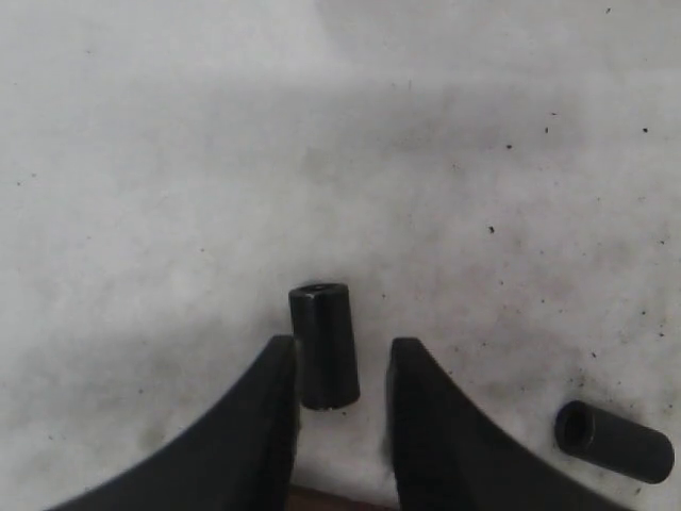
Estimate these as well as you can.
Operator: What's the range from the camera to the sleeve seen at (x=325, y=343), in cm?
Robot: Looks like 14.9 centimetres.
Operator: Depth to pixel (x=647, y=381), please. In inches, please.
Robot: Roughly 7.4 inches.
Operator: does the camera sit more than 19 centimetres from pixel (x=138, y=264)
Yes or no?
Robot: no
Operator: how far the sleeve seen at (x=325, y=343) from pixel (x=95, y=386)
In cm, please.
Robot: Best guess: 6.7 centimetres.
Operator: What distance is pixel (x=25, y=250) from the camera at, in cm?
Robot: That's 14.7 centimetres.
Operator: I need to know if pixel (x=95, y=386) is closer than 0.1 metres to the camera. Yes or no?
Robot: no
